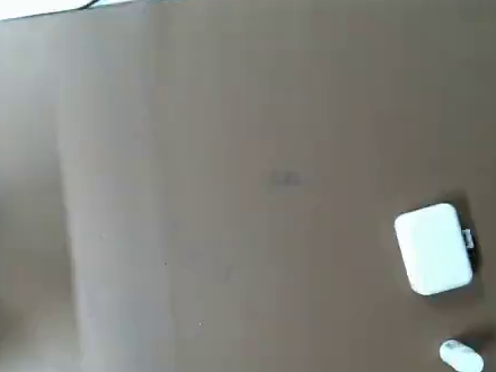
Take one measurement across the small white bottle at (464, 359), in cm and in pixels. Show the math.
Real size ≈ 5.9 cm
Edge pixels: (440, 347), (482, 368)
Apparent size = √((482 − 440)² + (368 − 347)²) = 47 px
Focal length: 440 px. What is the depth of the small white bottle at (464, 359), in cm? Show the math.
Depth = focal length × real size ÷ apparent size = 440 × 5.9 ÷ 47 = 55.2 cm
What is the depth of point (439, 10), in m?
0.572
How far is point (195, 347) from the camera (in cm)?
59.8
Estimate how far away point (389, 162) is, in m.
0.580
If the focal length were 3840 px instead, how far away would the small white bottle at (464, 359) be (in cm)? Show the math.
Depth = focal length × real size ÷ apparent size = 3840 × 5.9 ÷ 47 = 482.0 cm
